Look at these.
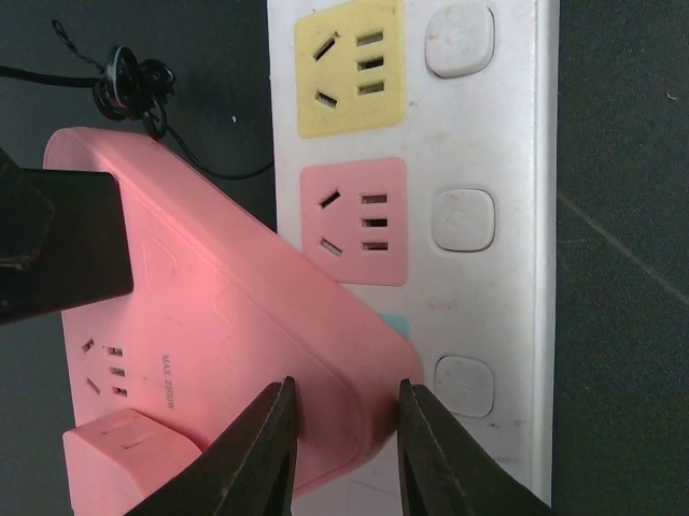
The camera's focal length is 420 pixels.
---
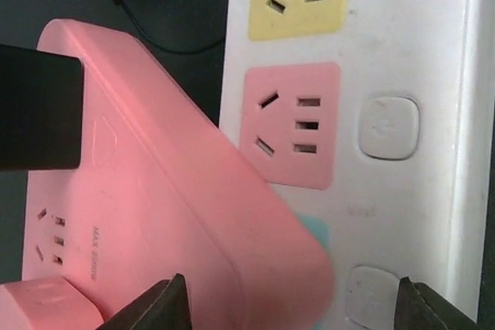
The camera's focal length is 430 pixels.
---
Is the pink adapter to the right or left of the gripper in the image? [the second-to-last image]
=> left
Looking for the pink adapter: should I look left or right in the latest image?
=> left
